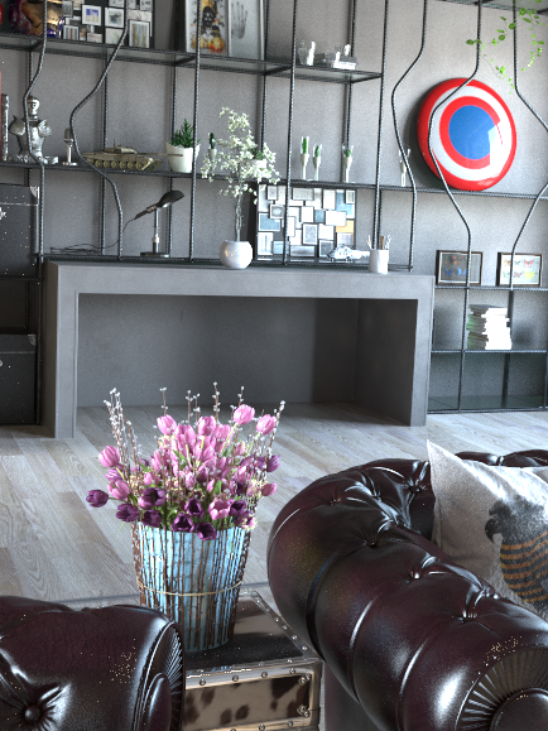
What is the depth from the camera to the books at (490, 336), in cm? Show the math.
Opposite edges: (467, 334), (509, 334)
Physical span across the line of sight ≈ 27.6 cm
Span in pixels = 509 - 467 = 42 px
Focal length ≈ 1120 px
Depth = focal length * physical span / span in pixels = 1120 * 27.6 / 42 = 736.0 cm
